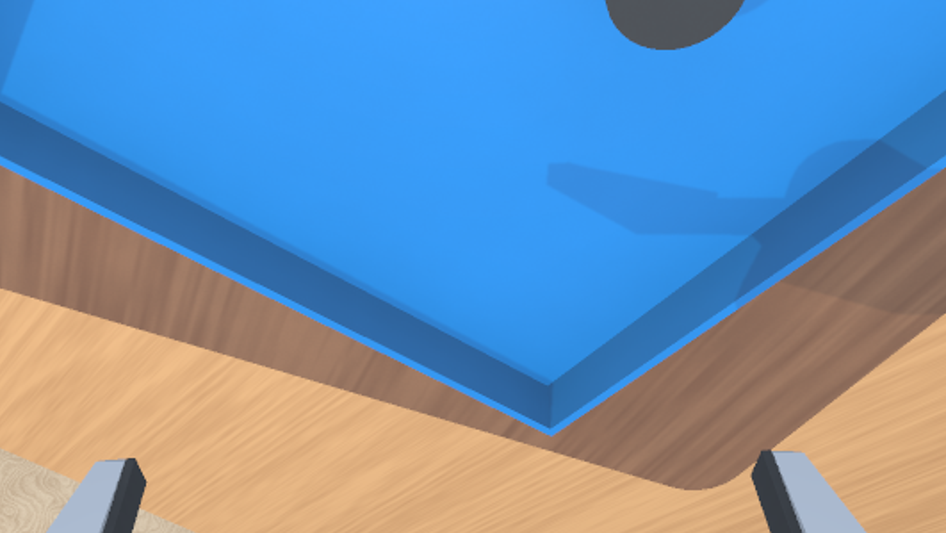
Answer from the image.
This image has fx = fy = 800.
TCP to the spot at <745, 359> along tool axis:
0.109m
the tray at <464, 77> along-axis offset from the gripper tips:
0.112m
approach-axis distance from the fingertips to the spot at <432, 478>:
0.116m
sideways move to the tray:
Right by 0.007m
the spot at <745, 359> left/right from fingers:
Right by 0.107m
